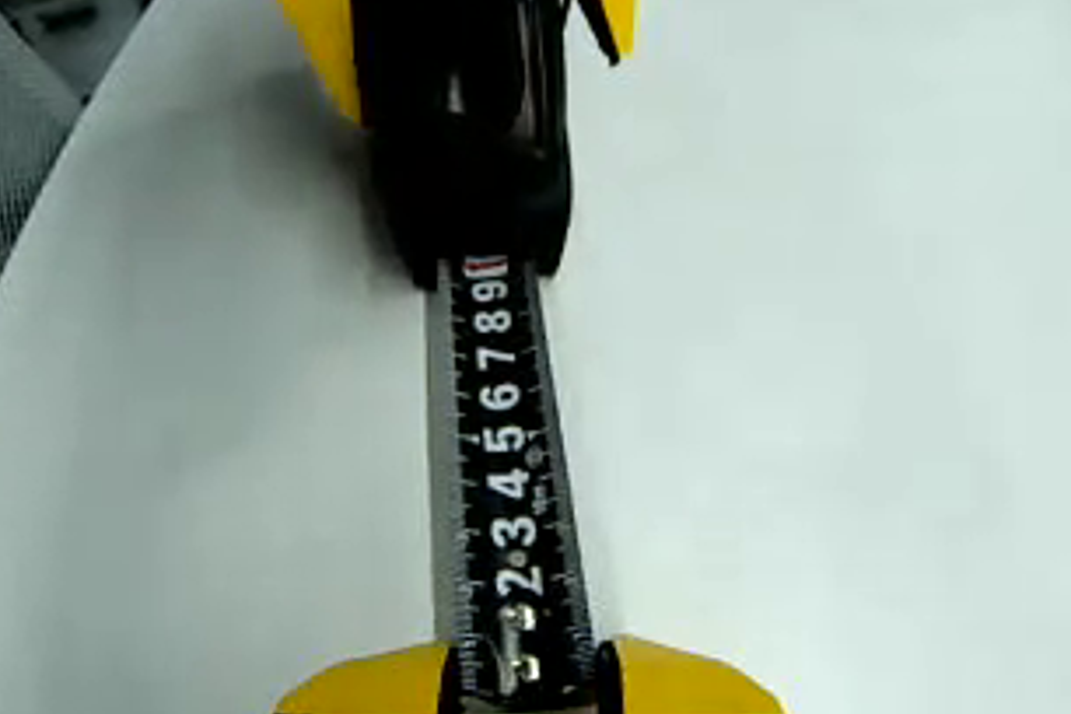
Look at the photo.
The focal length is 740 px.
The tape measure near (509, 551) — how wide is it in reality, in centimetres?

approx. 2.5 centimetres

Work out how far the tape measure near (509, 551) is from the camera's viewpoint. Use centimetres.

approx. 13.1 centimetres

